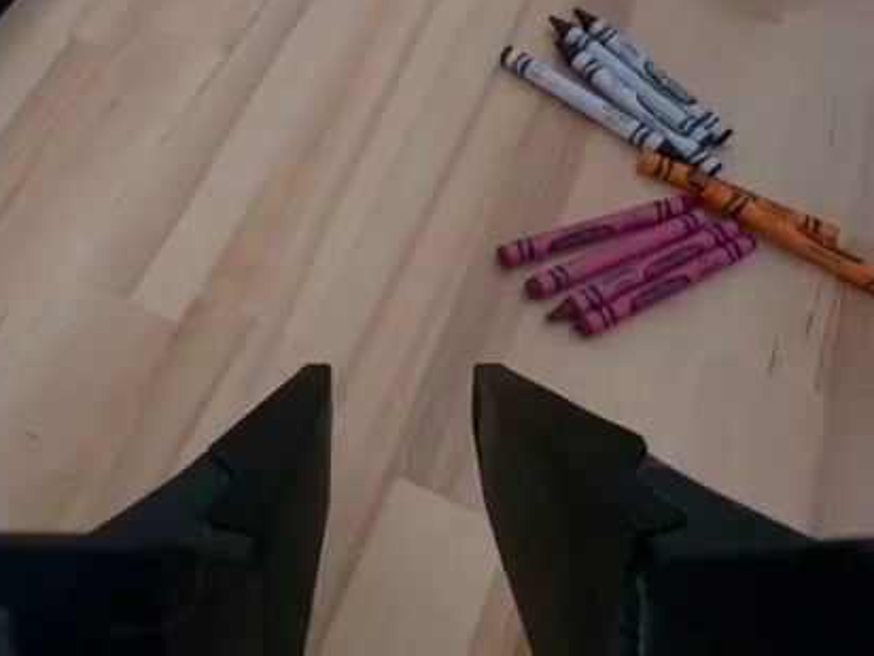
Prompt: If objects in the photo were listed from top to bottom, which of the orange crayon at column 726, row 198 or the magenta crayon at column 595, row 319 would come earlier? Format: JSON
Response: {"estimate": "the orange crayon"}

Prompt: Which of the grey-white crayon at column 595, row 107 or the magenta crayon at column 595, row 319 has the larger y coordinate if y increases upward in the image? Format: JSON
Response: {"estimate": "the grey-white crayon"}

Prompt: Are both of these false from the camera's view: 'the orange crayon at column 726, row 198 is right of the gripper' and 'the gripper is left of the orange crayon at column 726, row 198'? Format: JSON
Response: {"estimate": "no"}

